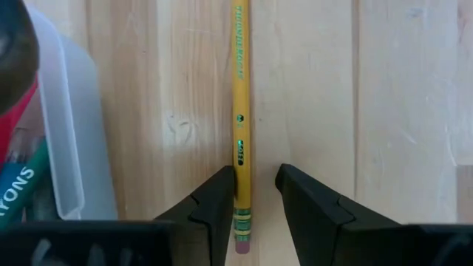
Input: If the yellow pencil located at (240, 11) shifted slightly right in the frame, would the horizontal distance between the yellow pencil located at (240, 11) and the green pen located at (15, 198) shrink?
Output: no
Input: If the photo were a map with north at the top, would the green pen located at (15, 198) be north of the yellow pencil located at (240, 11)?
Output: no
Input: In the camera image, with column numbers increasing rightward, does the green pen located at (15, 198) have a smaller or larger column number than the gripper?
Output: smaller
